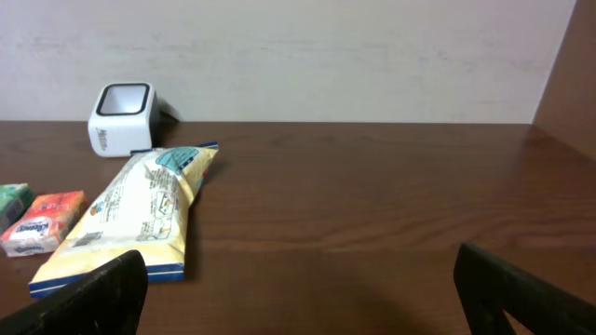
**Say whether the green packet seen at 17,196 is less than 7 inches from the pincer tips.
A. No
B. Yes**
A.

**How far does the hand have to reach forward to get level with the white printed packet seen at 135,218?
A. 7.1 inches
B. 10.0 inches**
A.

**Which way should the end effector shift to line up with the white printed packet seen at 135,218, left or right?
A. left
B. right**
A.

